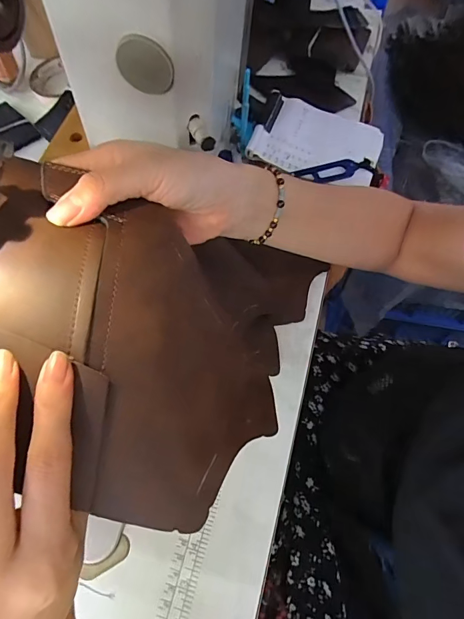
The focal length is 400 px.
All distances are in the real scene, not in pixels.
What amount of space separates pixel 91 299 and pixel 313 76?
0.445m

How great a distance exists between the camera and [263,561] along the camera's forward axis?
0.302m

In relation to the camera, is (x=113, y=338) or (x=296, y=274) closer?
(x=113, y=338)

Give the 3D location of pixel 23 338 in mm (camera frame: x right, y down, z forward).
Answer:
(-98, 14, 187)

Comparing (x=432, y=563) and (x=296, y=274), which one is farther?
(x=296, y=274)

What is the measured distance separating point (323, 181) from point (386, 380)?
0.226m

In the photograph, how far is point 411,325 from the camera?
847mm

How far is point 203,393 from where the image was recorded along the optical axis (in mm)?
203

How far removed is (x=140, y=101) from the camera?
0.354 metres

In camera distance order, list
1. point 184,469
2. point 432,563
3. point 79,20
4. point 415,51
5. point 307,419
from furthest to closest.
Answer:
point 415,51 → point 307,419 → point 79,20 → point 432,563 → point 184,469

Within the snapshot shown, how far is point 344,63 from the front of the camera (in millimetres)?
497

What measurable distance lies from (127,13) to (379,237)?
26.2 cm

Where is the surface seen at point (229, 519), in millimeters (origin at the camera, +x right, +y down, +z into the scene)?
(-2, 168, 316)

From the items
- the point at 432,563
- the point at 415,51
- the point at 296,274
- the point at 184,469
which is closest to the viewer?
the point at 184,469

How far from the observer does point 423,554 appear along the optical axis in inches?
9.01

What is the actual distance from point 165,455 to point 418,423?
0.213 meters

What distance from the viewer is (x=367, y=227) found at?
33.6 centimetres

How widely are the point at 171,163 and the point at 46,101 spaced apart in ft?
1.364

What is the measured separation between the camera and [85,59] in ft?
1.096

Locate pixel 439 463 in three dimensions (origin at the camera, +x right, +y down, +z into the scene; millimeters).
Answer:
(131, 97, 250)

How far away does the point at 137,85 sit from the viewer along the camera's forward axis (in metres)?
0.340

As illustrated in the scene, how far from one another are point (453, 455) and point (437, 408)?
0.053 m

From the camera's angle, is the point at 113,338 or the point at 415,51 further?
the point at 415,51
